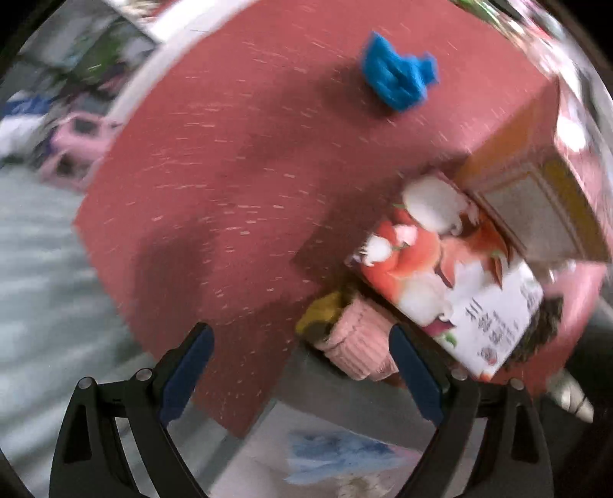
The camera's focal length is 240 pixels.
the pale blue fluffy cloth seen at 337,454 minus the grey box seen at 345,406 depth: 36 millimetres
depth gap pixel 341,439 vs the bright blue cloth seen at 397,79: 43 millimetres
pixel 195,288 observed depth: 227 millimetres
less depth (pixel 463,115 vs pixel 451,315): pixel 451,315
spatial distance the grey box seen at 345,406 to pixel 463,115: 291 millimetres
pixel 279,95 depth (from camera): 206 millimetres
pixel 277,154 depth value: 208 millimetres
